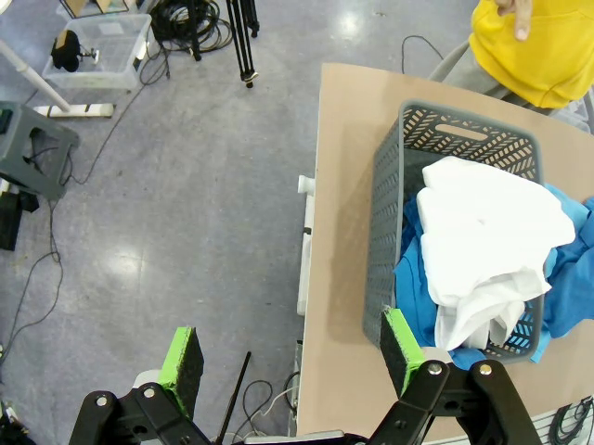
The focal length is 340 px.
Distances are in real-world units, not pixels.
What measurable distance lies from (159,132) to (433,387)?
1.493 metres

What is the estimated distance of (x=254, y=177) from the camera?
53.34 inches

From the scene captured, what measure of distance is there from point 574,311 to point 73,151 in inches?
72.03

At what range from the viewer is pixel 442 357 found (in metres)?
0.108

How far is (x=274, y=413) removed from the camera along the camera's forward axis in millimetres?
1238

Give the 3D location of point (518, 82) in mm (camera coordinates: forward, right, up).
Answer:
(617, 522, 337)

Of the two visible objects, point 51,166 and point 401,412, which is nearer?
point 401,412

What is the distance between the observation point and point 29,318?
119.3 centimetres

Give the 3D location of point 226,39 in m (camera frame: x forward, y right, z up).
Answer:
(1.434, -0.339, 0.900)

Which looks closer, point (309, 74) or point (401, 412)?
point (401, 412)

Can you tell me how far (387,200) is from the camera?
0.384 meters

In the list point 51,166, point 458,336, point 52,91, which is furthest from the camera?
point 51,166

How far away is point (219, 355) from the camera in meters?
1.254

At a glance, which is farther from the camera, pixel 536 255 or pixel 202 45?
pixel 202 45

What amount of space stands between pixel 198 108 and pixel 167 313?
2.905ft

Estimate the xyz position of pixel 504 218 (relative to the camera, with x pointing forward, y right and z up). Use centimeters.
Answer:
(33.0, 23.5, 0.7)

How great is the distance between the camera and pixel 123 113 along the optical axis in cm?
135.6

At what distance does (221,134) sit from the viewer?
4.492 ft

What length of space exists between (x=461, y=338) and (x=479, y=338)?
0.054 m

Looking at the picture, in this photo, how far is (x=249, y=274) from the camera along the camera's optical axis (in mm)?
1304

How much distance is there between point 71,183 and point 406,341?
161.5 centimetres

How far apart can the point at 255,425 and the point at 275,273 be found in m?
0.656

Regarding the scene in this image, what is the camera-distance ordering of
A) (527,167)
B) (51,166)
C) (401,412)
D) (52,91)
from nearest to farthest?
(401,412) < (527,167) < (52,91) < (51,166)
